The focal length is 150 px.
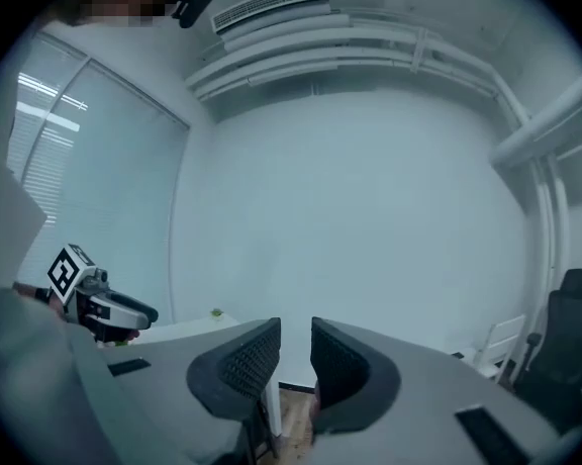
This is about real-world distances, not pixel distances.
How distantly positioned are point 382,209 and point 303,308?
0.86 metres

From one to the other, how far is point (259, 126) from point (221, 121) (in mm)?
563

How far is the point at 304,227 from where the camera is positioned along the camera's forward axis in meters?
1.05

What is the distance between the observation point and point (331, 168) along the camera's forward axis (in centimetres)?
104.8

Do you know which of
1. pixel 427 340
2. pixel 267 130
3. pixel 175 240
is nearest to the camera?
pixel 427 340

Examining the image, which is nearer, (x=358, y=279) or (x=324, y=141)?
(x=358, y=279)

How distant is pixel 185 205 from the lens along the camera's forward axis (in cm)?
120.8

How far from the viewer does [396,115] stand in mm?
947

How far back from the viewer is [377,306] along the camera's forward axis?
0.85 meters

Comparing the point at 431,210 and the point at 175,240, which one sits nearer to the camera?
the point at 431,210

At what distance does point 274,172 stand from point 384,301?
1233 millimetres

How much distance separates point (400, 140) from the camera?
0.93 metres

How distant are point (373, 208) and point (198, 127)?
1.76m

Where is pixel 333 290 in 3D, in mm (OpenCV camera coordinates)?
(284, 384, 945)

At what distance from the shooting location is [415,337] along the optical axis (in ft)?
2.41

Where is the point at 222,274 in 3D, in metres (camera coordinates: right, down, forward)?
(-0.572, 0.344, 1.192)

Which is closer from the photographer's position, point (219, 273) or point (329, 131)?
point (329, 131)

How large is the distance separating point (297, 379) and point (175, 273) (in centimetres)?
132.2

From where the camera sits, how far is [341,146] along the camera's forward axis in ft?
3.44

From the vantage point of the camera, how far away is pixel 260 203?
46.10 inches

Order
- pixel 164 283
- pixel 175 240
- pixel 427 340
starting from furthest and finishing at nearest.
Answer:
pixel 175 240 > pixel 164 283 > pixel 427 340

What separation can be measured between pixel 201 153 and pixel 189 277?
120.7 centimetres

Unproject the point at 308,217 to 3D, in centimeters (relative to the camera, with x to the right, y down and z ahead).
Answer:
(12.2, -10.2, 105.2)
